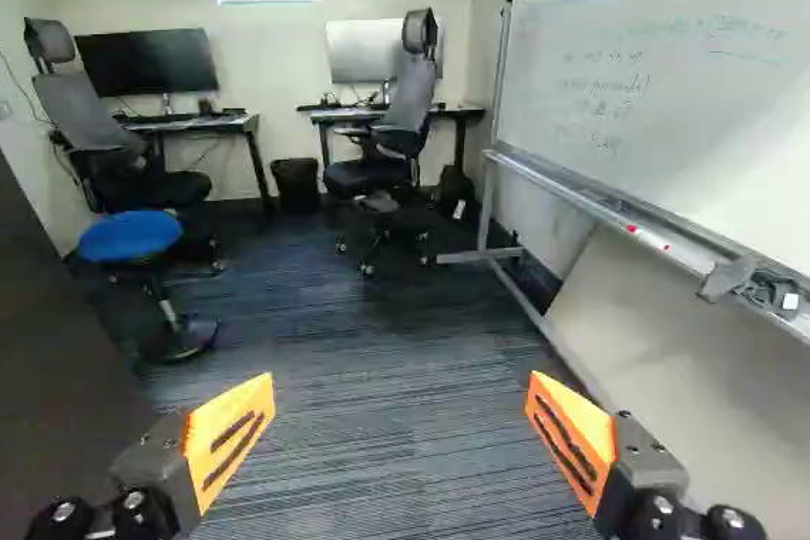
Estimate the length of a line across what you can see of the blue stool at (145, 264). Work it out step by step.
Actual span ~ 59.7 cm
Endpoints: (113, 215), (201, 351)
Apparent span = sqrt((201 - 113)**2 + (351 - 215)**2) = 162 px
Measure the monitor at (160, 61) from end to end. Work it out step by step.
Actual span ~ 78.8 cm
Endpoints: (84, 66), (211, 58)
Apparent span = sqrt((211 - 84)**2 + (66 - 58)**2) = 127 px
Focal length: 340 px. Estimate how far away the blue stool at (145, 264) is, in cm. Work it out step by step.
Distance = focal length * actual span / apparent span = 340 * 59.7 / 162 = 125.3 cm
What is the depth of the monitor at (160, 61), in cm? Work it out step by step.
Distance = focal length * actual span / apparent span = 340 * 78.8 / 127 = 211.0 cm
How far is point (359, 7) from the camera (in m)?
2.322
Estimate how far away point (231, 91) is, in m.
2.508
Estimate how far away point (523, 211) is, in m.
2.043
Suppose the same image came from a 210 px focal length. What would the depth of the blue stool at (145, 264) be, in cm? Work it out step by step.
Distance = focal length * actual span / apparent span = 210 * 59.7 / 162 = 77.4 cm
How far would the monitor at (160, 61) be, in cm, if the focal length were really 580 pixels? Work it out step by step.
Distance = focal length * actual span / apparent span = 580 * 78.8 / 127 = 359.9 cm
